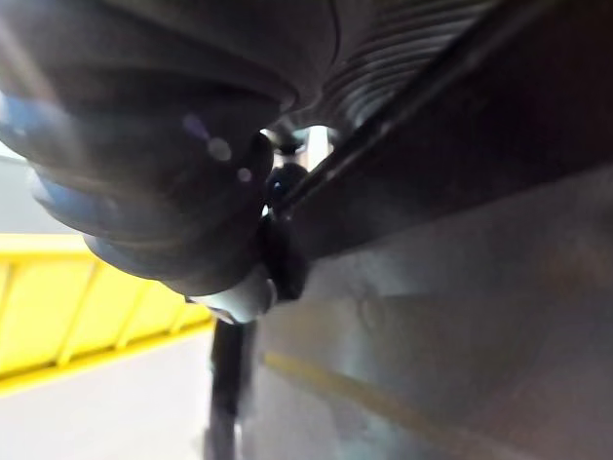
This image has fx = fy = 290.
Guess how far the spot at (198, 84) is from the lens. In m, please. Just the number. 0.062
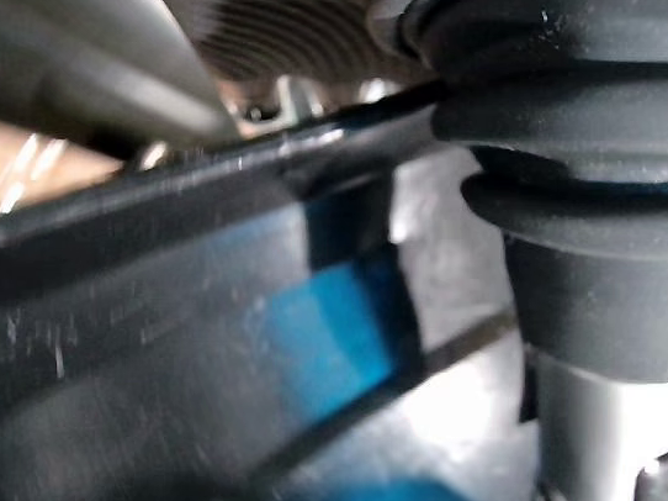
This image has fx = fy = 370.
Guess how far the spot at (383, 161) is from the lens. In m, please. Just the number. 0.102
